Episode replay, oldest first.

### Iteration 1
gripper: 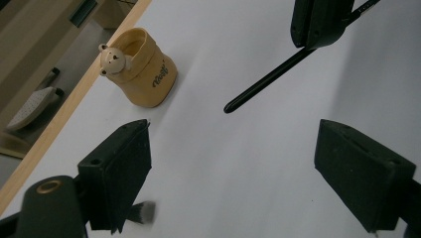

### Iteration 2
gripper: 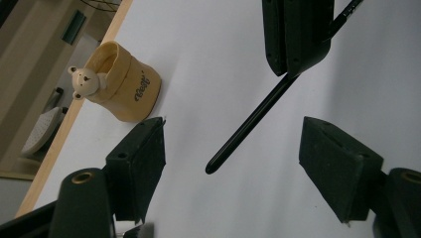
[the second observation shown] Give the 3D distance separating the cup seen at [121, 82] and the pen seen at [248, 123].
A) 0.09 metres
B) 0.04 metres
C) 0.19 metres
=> C) 0.19 metres
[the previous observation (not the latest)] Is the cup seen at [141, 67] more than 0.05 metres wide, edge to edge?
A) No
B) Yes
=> B) Yes
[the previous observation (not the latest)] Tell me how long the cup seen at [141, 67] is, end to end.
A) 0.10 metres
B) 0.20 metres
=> A) 0.10 metres
